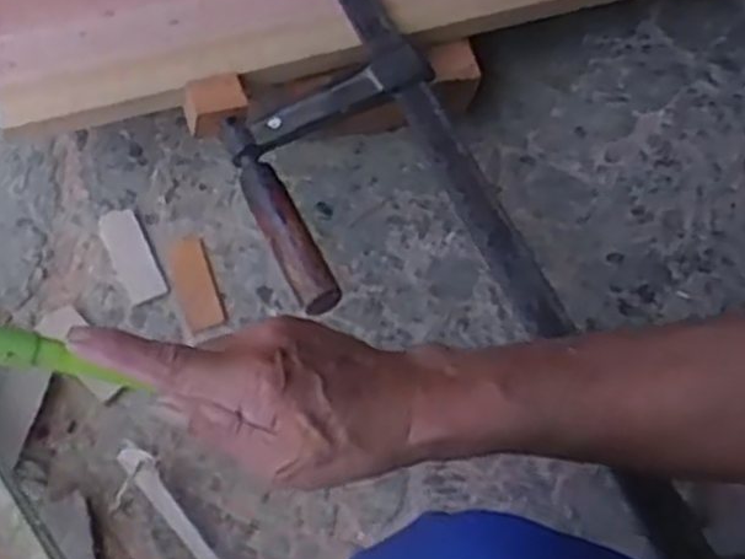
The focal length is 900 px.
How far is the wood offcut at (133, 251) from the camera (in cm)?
71.6
